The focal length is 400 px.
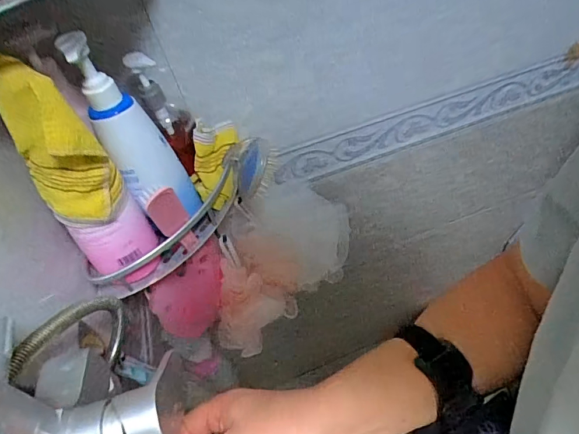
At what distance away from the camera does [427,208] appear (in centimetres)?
82.8

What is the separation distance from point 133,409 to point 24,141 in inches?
9.22

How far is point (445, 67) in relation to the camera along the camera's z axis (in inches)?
21.62

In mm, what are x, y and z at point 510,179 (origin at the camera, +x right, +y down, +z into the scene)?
(467, -80, 818)

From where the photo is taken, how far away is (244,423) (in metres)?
0.29

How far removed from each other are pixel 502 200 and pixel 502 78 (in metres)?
0.35

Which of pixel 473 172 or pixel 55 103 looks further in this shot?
pixel 473 172

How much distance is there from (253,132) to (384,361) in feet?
1.18

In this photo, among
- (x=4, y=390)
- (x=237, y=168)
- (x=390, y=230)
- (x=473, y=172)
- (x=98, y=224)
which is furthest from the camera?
(x=390, y=230)

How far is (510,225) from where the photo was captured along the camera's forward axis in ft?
3.06

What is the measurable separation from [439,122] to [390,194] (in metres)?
0.16

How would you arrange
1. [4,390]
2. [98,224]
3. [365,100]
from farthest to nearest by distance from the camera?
[365,100]
[98,224]
[4,390]

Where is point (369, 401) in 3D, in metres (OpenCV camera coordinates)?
(0.060, 0.137, 0.295)

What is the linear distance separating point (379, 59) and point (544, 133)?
0.43m

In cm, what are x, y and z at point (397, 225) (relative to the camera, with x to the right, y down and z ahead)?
(23.5, 1.9, 85.2)

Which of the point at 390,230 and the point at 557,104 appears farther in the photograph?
the point at 390,230

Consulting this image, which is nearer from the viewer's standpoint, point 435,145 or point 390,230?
point 435,145

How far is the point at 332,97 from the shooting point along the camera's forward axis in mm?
544

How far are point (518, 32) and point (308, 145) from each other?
32.8 cm

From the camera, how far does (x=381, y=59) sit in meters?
0.52

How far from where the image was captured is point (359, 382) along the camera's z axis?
0.30 metres

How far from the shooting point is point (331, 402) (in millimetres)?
292

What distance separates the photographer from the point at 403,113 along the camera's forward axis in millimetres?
605
